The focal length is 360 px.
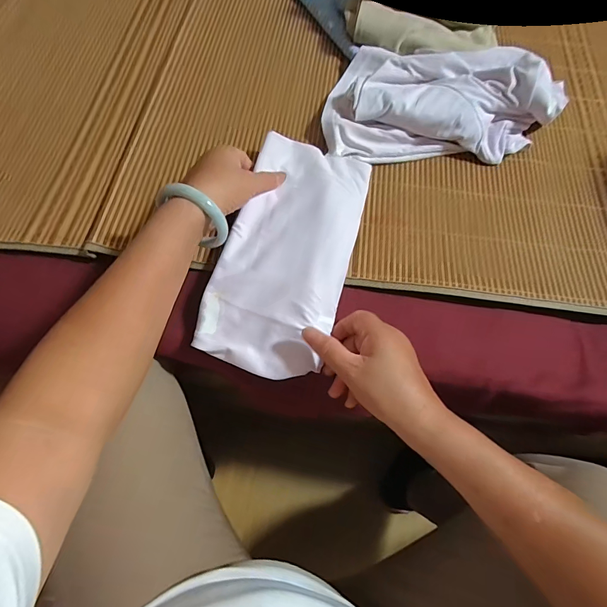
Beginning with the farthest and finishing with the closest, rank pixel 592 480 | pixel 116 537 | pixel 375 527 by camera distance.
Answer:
pixel 375 527
pixel 116 537
pixel 592 480

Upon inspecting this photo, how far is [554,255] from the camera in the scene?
0.430 meters

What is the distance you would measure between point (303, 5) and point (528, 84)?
0.379 meters

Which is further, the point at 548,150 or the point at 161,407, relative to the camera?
the point at 548,150

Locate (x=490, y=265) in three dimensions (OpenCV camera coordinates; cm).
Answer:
(21.4, -4.3, 41.6)

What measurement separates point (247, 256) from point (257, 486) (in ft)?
1.787

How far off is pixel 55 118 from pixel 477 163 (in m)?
0.561

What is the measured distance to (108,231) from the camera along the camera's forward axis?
41.2 centimetres

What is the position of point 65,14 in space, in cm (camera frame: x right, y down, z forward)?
(-37.6, -45.7, 57.8)

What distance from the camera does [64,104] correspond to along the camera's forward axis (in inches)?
19.18

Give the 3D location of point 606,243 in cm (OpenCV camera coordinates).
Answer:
(36.8, -7.2, 44.3)

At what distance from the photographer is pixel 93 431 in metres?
0.275

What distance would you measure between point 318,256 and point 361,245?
0.222ft

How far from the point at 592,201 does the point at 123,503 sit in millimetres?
659

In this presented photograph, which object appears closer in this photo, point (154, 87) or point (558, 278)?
point (558, 278)

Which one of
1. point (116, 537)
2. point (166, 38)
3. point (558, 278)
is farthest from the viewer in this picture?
point (166, 38)

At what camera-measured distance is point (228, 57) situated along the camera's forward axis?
1.800ft

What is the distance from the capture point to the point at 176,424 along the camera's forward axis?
1.373 feet

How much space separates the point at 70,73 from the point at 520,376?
0.700 m

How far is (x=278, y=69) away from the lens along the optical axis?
54.6cm

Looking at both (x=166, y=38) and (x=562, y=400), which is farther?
(x=166, y=38)

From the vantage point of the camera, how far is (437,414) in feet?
0.948

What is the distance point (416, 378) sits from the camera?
0.995 ft
